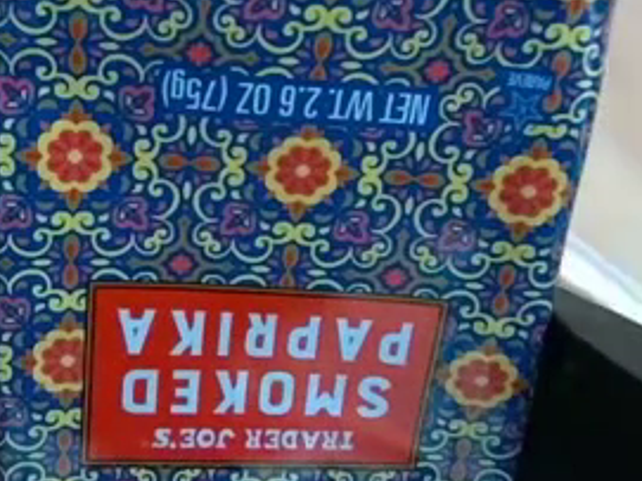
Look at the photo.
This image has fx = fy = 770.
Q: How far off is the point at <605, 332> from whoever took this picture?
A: 9 cm
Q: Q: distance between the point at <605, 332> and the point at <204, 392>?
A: 4 cm
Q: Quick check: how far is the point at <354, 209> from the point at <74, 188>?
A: 3 cm
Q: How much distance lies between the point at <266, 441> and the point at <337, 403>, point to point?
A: 1 cm
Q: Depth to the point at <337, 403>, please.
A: 9 cm
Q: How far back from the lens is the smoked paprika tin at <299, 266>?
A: 8 cm
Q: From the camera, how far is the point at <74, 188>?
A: 7 cm
